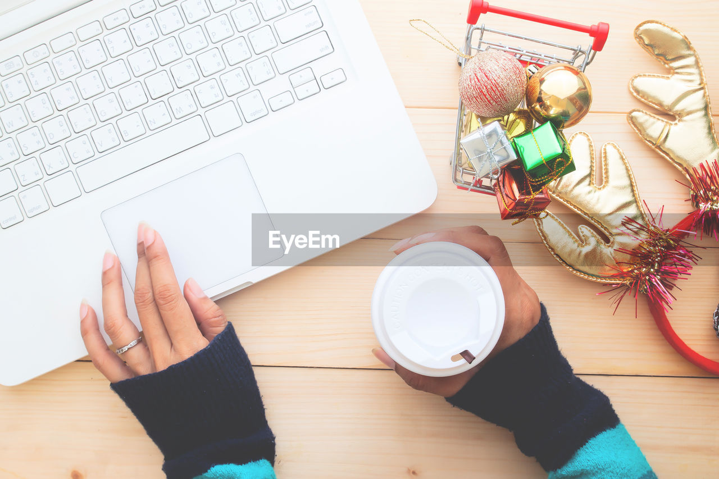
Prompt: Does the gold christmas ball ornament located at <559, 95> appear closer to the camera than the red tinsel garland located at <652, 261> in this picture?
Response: yes

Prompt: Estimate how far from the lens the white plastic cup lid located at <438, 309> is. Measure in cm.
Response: ~36.3 centimeters

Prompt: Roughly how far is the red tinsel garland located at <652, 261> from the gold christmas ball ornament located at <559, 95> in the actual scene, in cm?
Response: ~16.3 centimeters

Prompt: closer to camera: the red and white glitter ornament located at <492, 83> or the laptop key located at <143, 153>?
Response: the red and white glitter ornament

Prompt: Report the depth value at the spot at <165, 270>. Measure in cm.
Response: ~42.4 centimeters

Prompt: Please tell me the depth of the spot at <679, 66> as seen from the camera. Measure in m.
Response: ~0.455 meters

